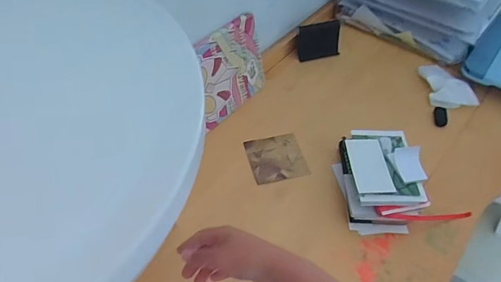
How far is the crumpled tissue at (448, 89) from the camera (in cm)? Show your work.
Endpoints: (417, 67), (478, 105)
True span ≈ 14.4 cm
Apparent span = √((478 − 417)² + (105 − 67)²) = 72 px
Focal length ≈ 400 px
Depth = focal length × true span / apparent span = 400 × 14.4 / 72 = 80.0 cm
